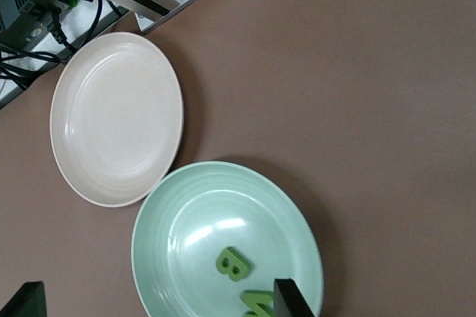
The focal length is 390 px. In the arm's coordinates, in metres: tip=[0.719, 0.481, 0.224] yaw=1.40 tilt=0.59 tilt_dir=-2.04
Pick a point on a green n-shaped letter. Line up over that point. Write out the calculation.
Green n-shaped letter: at (258, 300)
Where the gripper would land: (296, 221)
Error right in the picture ≈ -0.040 m
Error up in the picture ≈ -0.077 m
Picture right, in the arm's axes = (cos(yaw), sin(yaw)) = (cos(1.40), sin(1.40)) = (0.170, 0.985)
Picture up, in the arm's axes = (-sin(yaw), cos(yaw)) = (-0.985, 0.170)
Move = error right × picture right + error up × picture up = -0.040 × (0.170, 0.985) + (-0.077) × (-0.985, 0.170) = (0.069, -0.052) m
Goal = tip + move = (0.719, 0.481) + (0.069, -0.052) = (0.788, 0.429) m
Length of the move = √(0.069² + (-0.052)²) = 0.086 m
Lined up to begin with (within 0.02 m)? 0.086 ≥ 0.02, so no
